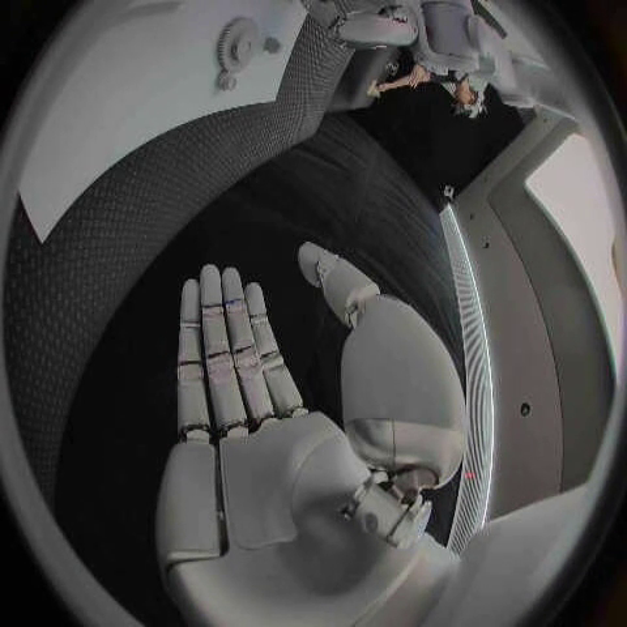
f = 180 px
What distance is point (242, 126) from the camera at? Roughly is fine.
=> Approximately 9 inches.
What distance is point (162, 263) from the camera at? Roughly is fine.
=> Approximately 9 inches.
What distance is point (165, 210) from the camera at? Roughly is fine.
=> Approximately 7 inches.
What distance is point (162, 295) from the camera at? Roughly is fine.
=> Approximately 8 inches.
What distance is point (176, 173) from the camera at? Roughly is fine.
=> Approximately 7 inches.
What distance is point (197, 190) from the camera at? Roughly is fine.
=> Approximately 9 inches.
